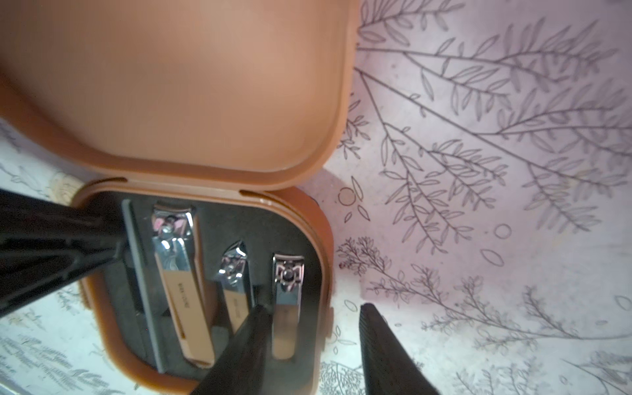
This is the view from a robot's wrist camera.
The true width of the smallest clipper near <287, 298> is 0.01 m.
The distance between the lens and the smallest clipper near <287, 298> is 0.09 m.
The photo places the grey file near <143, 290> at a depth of 0.10 m.
